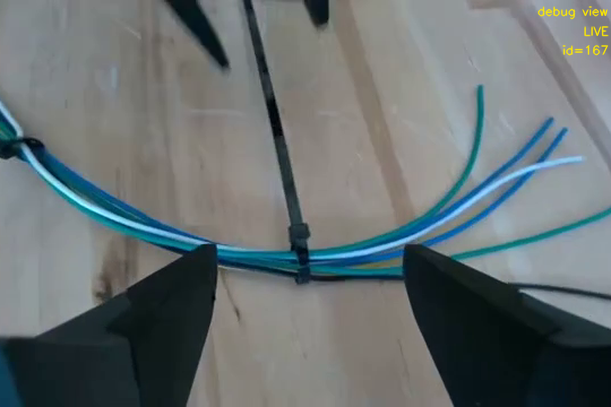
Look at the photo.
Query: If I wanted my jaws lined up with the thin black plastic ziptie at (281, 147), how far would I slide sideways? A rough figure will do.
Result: left by 10 mm
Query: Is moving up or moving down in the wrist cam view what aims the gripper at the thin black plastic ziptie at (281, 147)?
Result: up
